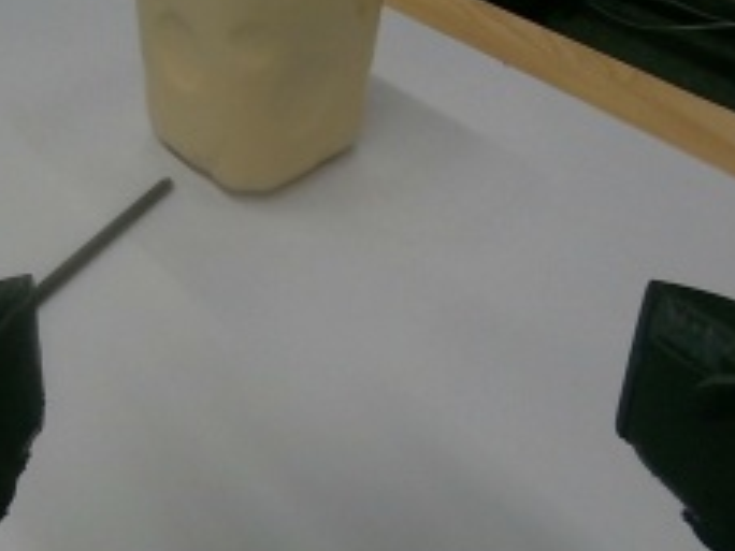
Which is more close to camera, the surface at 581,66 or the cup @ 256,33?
Should be the cup @ 256,33.
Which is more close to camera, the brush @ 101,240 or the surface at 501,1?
Should be the brush @ 101,240.
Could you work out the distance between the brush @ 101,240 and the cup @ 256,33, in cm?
About 10.5 centimeters, straight-line.
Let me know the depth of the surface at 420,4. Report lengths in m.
The camera is 0.502 meters from the surface at 420,4.
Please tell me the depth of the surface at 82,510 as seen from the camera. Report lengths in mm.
Approximately 202 millimeters.
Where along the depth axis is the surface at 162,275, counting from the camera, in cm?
Roughly 27.1 centimeters.
